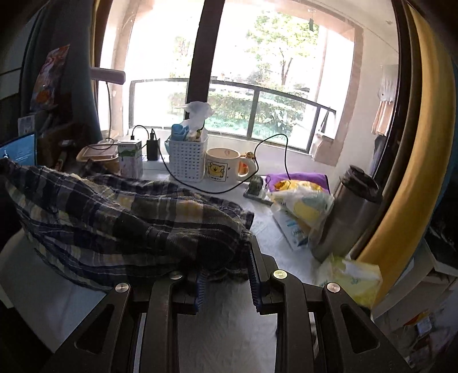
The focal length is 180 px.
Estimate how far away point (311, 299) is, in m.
0.061
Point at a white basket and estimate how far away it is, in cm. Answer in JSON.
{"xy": [186, 154], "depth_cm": 44.2}
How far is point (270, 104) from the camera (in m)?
1.791
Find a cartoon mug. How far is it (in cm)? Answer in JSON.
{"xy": [221, 161], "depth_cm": 44.9}
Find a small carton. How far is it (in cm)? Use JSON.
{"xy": [131, 166], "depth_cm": 44.1}
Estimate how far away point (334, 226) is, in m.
0.242
